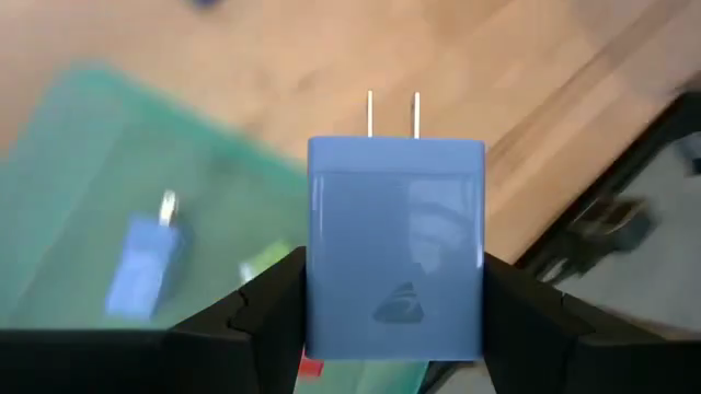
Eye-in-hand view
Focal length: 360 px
Prompt: Judging by the image, how wide do you think the light blue plug-in charger block near (x=395, y=251) is?
Response: about 4.1 centimeters

